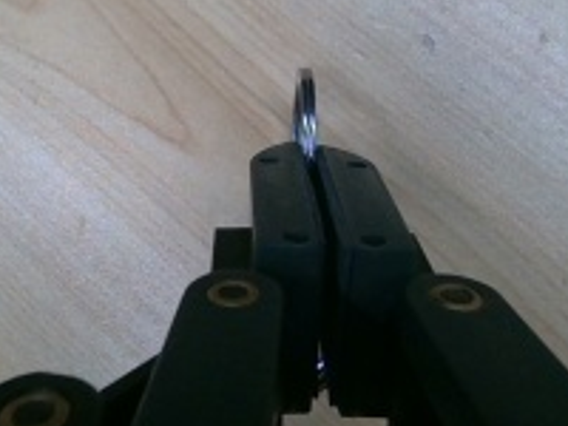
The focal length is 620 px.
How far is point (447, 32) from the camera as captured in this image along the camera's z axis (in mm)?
126

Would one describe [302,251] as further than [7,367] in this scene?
No

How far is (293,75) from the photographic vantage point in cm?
12.8

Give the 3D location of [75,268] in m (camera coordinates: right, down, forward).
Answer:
(-0.045, 0.012, 0.131)

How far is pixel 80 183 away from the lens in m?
0.132

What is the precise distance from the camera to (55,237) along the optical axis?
0.433 ft

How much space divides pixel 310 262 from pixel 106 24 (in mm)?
83

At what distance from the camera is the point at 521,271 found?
124 millimetres

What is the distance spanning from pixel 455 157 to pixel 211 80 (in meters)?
0.053

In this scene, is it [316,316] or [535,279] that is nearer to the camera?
[316,316]

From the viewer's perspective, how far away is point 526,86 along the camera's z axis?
4.89 inches

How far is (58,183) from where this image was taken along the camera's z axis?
0.434 ft

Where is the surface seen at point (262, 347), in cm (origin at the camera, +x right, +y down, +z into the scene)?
(-0.2, 1.4, 6.5)

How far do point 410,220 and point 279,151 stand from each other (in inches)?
1.24

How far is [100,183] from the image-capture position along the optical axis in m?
0.131

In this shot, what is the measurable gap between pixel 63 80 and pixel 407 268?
0.091 m
